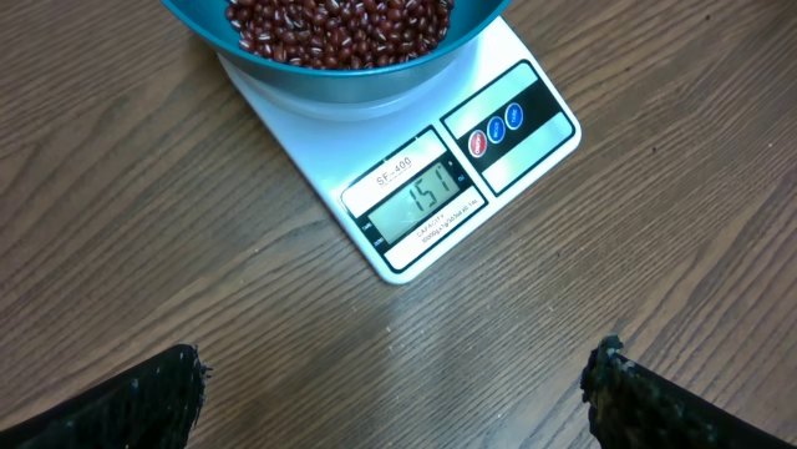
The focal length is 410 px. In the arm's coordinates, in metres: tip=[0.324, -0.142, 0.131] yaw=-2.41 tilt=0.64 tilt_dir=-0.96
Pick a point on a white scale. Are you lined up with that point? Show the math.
White scale: pixel (416, 161)
Going straight down, the gripper lands at: (377, 327)
Error right in the picture ~ 0.019 m
Error up in the picture ~ 0.092 m
Picture right, in the arm's axes = (cos(yaw), sin(yaw)) = (cos(-2.41), sin(-2.41)) = (-0.744, -0.668)
Picture up, in the arm's axes = (-sin(yaw), cos(yaw)) = (0.668, -0.744)
Move = error right * picture right + error up * picture up = 0.019 * (-0.744, -0.668) + 0.092 * (0.668, -0.744) = (0.047, -0.081) m
New position = tip + move = (0.324, -0.142) + (0.047, -0.081) = (0.371, -0.223) m
Length of the move = sqrt(0.047**2 + (-0.081)**2) = 0.094 m
Lined up (within 0.02 m)? 0.094 >= 0.02, so no
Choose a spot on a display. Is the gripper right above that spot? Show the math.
Display: pixel (430, 191)
Going straight down, the gripper lands at: (377, 327)
Error right in the picture ~ 0.027 m
Error up in the picture ~ 0.075 m
Picture right, in the arm's axes = (cos(yaw), sin(yaw)) = (cos(-2.41), sin(-2.41)) = (-0.744, -0.668)
Picture up, in the arm's axes = (-sin(yaw), cos(yaw)) = (0.668, -0.744)
Move = error right * picture right + error up * picture up = 0.027 * (-0.744, -0.668) + 0.075 * (0.668, -0.744) = (0.030, -0.074) m
New position = tip + move = (0.324, -0.142) + (0.030, -0.074) = (0.354, -0.216) m
Length of the move = sqrt(0.030**2 + (-0.074)**2) = 0.080 m
Lined up (within 0.02 m)? 0.080 >= 0.02, so no
